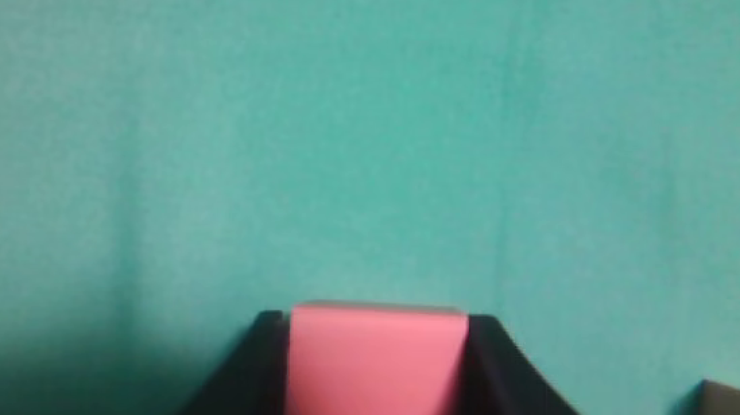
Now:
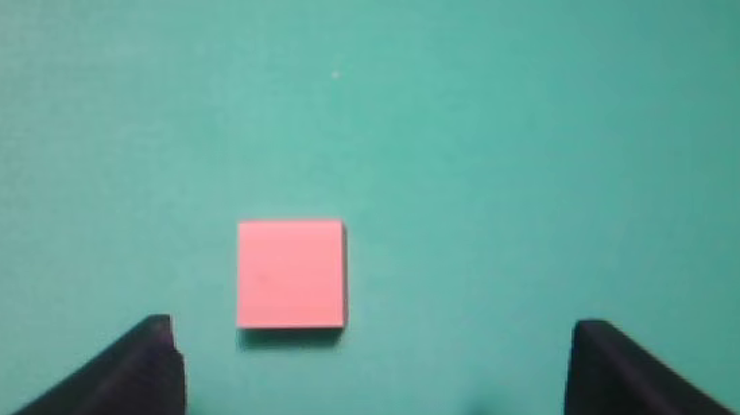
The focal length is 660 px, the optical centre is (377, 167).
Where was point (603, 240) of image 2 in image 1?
out of view
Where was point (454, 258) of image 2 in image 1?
out of view
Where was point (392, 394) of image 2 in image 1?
out of view
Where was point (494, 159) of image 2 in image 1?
out of view
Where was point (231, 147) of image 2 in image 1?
[667, 234]
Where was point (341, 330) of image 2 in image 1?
out of view
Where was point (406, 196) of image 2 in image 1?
out of view
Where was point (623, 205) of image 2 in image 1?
out of view
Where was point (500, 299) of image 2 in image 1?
out of view
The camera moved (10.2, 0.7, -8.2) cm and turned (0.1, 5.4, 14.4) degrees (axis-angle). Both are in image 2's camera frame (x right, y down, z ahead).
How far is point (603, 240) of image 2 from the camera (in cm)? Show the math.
In image 1: out of view, so can't triangulate
Depth ≈ 22.8 cm
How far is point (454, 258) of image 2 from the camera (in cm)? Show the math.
In image 1: out of view, so can't triangulate
Depth ≈ 22.4 cm
